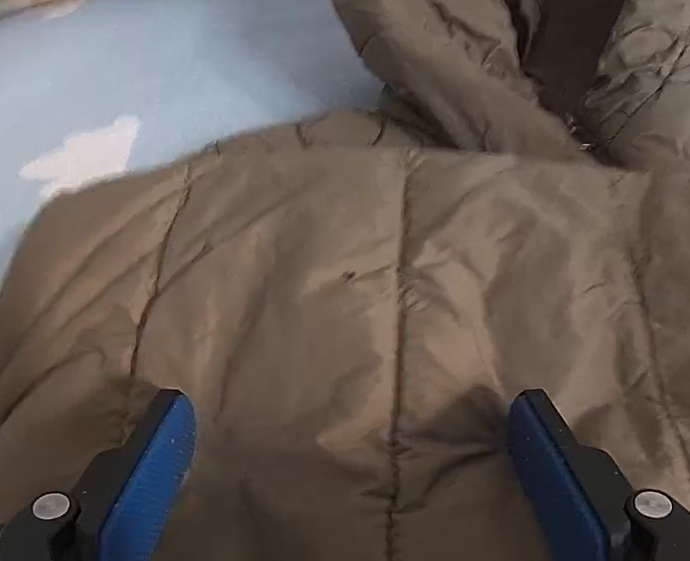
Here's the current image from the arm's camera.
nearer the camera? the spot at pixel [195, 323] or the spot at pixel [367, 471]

The spot at pixel [367, 471], by the look of it.

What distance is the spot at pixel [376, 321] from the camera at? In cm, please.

Approximately 12.9cm.

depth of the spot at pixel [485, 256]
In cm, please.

Somewhere near 14.1cm.

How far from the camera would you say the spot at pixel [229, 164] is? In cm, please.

17.0cm.

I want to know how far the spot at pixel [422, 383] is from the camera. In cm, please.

It's roughly 11.9cm from the lens.

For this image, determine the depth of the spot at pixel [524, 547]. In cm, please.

Maybe 9.4cm.

